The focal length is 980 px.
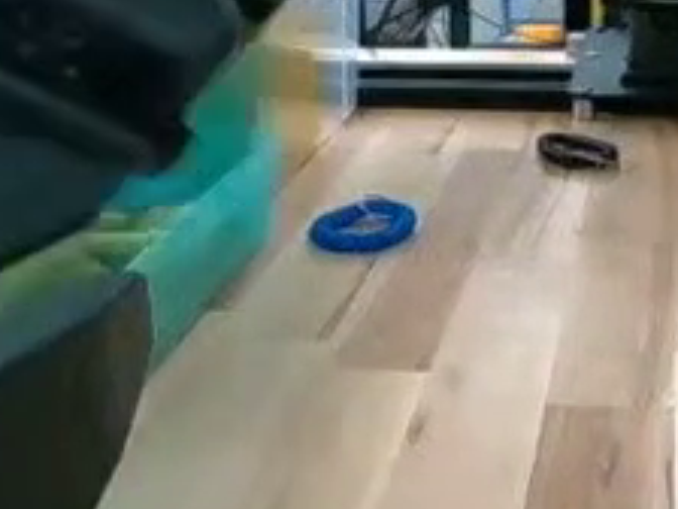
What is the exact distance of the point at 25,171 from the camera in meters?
0.23

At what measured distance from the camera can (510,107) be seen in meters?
0.77

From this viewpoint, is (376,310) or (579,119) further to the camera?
(579,119)

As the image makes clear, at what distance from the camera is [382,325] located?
1.615ft

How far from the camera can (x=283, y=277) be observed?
1.798 ft

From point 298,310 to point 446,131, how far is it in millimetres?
273

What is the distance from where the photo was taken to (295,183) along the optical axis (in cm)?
66.5

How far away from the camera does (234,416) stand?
0.44m

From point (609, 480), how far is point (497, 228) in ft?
0.76

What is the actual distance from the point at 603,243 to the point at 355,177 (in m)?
0.19

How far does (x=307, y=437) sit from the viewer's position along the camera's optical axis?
41.7cm

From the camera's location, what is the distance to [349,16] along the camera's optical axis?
74.0cm

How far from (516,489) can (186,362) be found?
7.06 inches

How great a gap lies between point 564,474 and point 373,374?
0.11 m

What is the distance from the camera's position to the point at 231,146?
23.78 inches

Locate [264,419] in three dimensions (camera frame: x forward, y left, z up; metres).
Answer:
(0.431, 0.030, -0.069)

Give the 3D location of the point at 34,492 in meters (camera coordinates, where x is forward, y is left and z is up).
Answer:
(0.081, 0.023, -0.018)

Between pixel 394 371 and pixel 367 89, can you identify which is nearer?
pixel 394 371

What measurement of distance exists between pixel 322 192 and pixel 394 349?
20.2cm

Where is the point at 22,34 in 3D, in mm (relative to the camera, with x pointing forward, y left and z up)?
(228, 71, 50)
